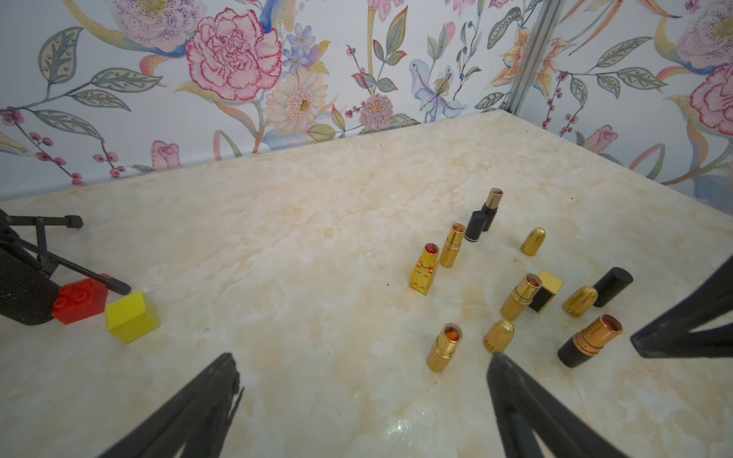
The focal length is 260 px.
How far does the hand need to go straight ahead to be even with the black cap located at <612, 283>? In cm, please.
16

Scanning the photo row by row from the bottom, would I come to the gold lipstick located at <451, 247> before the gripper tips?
no

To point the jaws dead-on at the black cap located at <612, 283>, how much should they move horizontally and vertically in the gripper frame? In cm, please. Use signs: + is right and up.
(+28, -10)

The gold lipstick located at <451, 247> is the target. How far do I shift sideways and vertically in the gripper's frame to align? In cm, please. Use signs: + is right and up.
(+11, -8)

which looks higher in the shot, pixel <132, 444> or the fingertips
the fingertips

